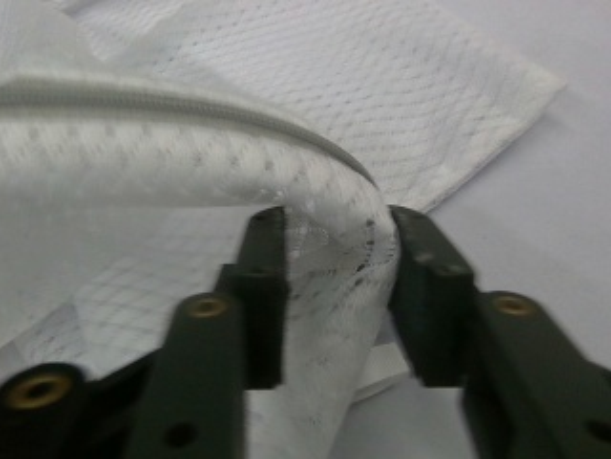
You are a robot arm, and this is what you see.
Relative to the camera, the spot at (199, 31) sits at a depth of 20.2 cm.
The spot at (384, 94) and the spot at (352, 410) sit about 11.7 cm from each other.
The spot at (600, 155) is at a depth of 13.1 cm.
